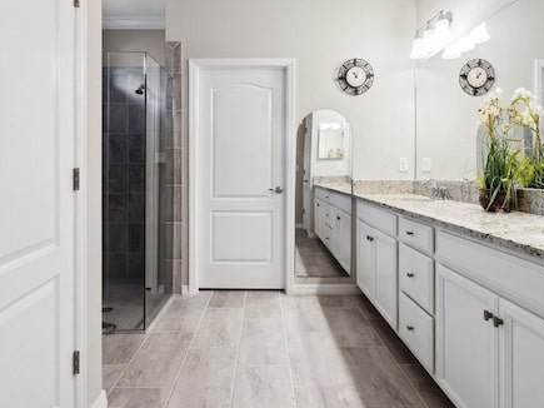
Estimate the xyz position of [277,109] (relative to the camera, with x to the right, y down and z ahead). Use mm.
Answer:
(45, -862, 3229)

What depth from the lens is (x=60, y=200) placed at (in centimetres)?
131

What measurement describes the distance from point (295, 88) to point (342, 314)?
192 cm

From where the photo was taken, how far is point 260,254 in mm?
3338

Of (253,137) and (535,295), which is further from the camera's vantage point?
(253,137)

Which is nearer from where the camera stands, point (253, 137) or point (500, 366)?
point (500, 366)

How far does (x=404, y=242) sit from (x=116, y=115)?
2145 millimetres

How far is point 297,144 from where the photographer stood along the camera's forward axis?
319cm

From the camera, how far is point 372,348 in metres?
2.28

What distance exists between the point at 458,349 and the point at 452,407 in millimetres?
429

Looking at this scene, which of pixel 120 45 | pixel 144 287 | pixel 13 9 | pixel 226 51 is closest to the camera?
pixel 13 9

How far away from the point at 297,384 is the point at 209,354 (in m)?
0.59

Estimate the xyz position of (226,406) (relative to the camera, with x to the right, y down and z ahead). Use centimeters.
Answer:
(-21, 93, 173)

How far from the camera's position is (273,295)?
3.23 m

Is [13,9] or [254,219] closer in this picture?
[13,9]

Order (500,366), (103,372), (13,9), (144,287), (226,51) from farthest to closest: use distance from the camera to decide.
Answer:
(226,51)
(144,287)
(103,372)
(500,366)
(13,9)

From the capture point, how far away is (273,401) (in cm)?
176

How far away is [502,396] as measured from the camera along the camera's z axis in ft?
4.02

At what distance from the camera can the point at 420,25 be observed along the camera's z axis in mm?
3098

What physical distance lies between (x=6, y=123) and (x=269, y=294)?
8.47 feet

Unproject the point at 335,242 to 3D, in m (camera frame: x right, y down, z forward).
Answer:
(0.57, 0.33, 3.24)

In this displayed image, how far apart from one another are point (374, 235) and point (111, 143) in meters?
2.01

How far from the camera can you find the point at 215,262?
333 centimetres
